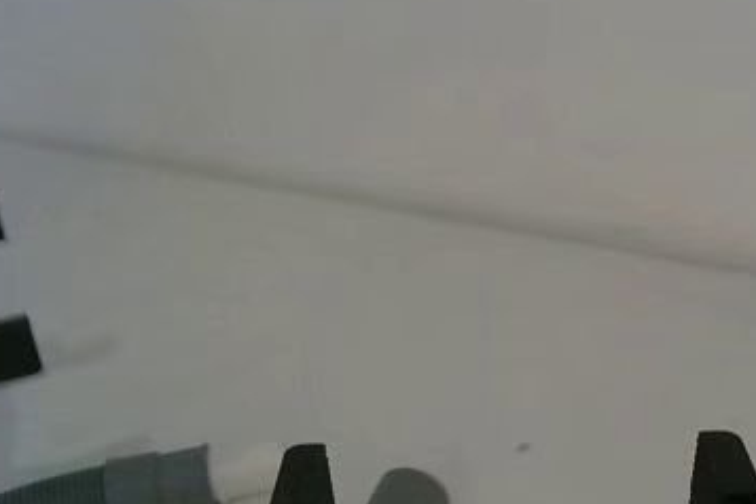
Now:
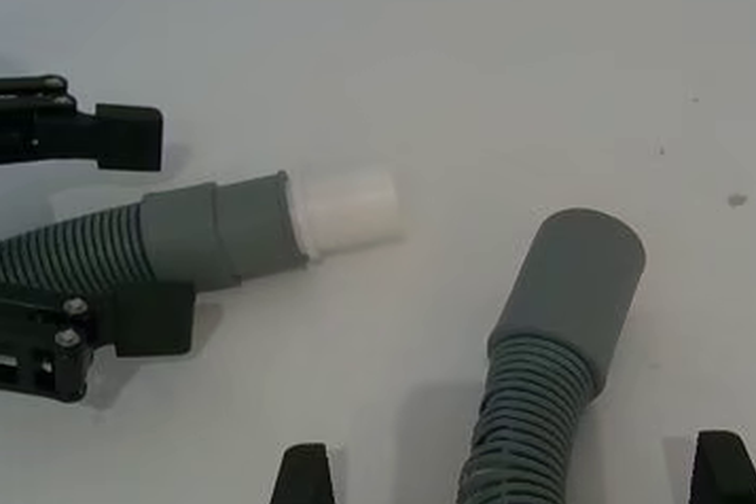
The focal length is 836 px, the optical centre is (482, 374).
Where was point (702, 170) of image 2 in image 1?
[506, 436]
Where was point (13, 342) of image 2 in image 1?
moved
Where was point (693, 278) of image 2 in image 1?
out of view
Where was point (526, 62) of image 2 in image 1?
[388, 357]
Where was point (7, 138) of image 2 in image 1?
moved
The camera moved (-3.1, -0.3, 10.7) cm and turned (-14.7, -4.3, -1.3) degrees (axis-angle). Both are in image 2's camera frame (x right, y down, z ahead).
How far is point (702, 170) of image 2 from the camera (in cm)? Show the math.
In image 1: (506, 436)
Lens distortion: small
Corrected for the turn = (506, 436) rotated by (14.7, 4.3, 1.3) degrees = (571, 221)
Disparity in x = 571 - 702 = -131 px
Pixels from centre = 571 - 482 = 89 px
Depth = (focal length · move right - pixels from centre · move ahead) / disparity = (836 · (-3.1) - 89 · 10.7) / (-131) = (-2591.6 - 952.3) / (-131) = -3543.9 / (-131) = 27.1 cm
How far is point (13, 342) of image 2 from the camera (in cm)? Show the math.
In image 1: it moved, so can't triangulate
Depth by eye ≈ 17.1 cm
